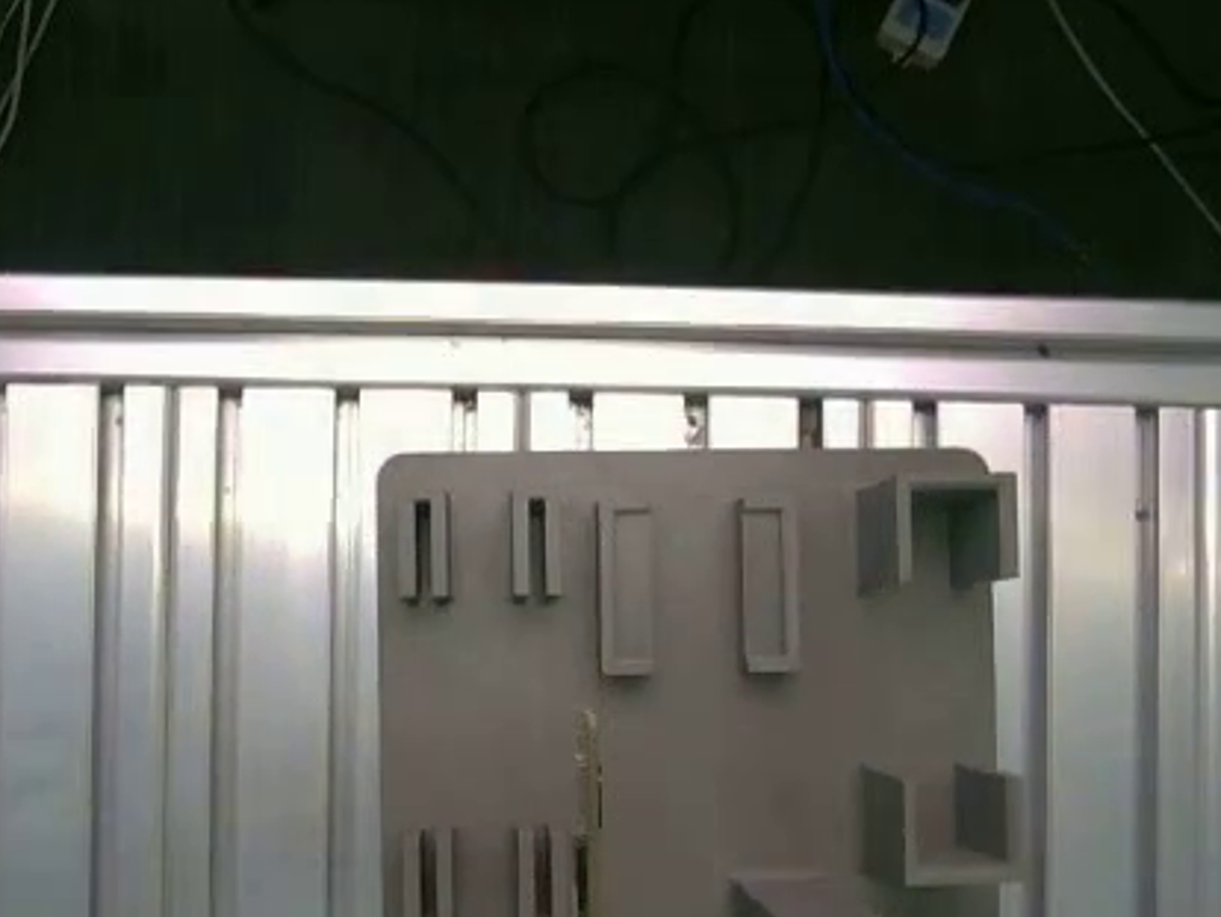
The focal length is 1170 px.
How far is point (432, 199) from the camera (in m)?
1.23
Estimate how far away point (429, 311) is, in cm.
39.8
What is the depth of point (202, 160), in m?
1.22
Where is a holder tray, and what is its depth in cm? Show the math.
Location: (703, 791)
Opposite edges: (383, 789), (1020, 780)
Span in the image = √((1020 − 383)² + (789 − 780)²) = 637 px
Physical span ≈ 20.1 cm
Depth = focal length × physical span / span in the image = 1170 × 20.1 / 637 = 36.9 cm
